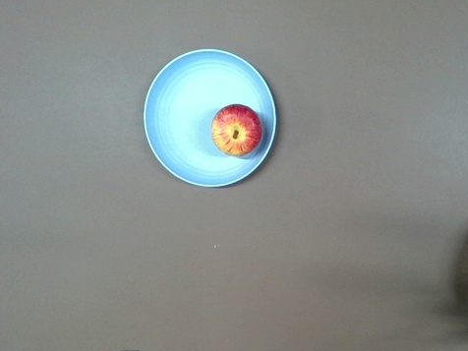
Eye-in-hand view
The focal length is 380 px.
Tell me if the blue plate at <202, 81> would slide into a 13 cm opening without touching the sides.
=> no
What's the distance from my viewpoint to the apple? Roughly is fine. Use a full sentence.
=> Seen from the camera, the apple lies at a depth of 53 cm.
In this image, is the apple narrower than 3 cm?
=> no
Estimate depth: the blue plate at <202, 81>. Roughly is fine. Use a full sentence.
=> The camera is separated from the blue plate at <202, 81> by 57 cm.
